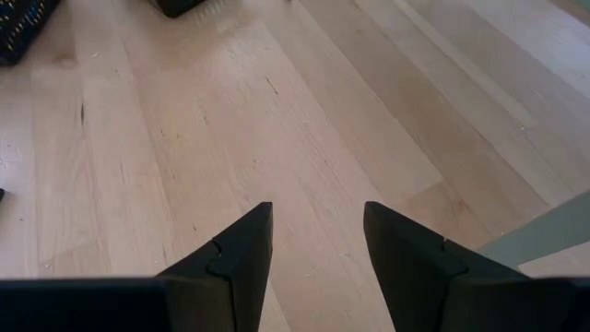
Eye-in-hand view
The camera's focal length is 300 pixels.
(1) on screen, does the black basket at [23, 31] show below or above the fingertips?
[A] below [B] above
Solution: B
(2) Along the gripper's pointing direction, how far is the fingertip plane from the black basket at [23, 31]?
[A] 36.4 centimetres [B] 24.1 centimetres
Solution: B
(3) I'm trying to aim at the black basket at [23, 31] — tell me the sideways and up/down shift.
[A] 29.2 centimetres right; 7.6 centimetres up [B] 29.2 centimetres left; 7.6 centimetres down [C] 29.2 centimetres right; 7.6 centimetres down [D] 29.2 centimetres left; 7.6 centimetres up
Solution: D
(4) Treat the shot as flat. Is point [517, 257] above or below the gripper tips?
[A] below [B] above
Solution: A
